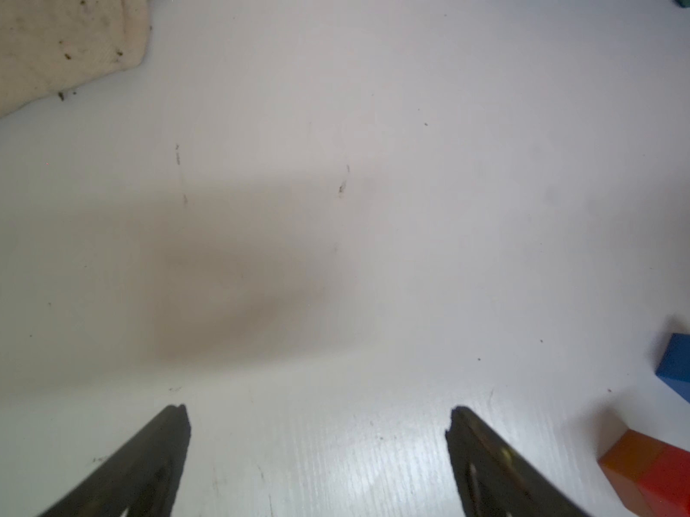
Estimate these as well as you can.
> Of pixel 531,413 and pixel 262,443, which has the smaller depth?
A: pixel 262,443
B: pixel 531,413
A: pixel 262,443
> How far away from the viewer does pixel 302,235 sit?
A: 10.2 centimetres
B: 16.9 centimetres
B: 16.9 centimetres
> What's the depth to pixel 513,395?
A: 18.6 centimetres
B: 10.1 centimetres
A: 18.6 centimetres
